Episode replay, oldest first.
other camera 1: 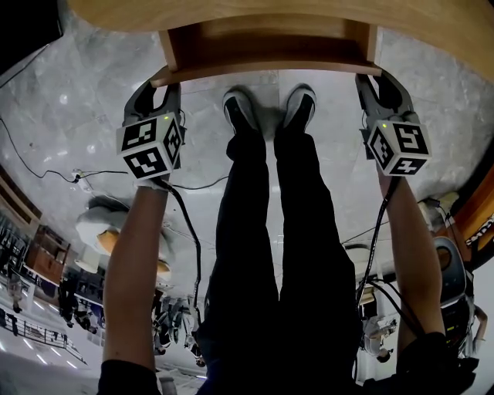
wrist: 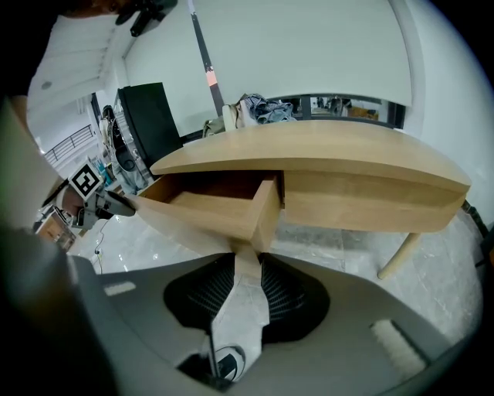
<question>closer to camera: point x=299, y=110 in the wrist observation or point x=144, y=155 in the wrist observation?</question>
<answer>point x=144, y=155 in the wrist observation</answer>
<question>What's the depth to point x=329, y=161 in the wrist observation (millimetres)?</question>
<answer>102</answer>
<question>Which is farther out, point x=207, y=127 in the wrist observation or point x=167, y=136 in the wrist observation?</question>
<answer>point x=207, y=127 in the wrist observation</answer>
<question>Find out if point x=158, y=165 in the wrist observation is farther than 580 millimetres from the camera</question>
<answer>Nope.</answer>
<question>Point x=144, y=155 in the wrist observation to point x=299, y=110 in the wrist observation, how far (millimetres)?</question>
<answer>1297</answer>
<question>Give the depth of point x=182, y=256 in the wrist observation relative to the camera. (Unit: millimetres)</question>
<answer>523</answer>
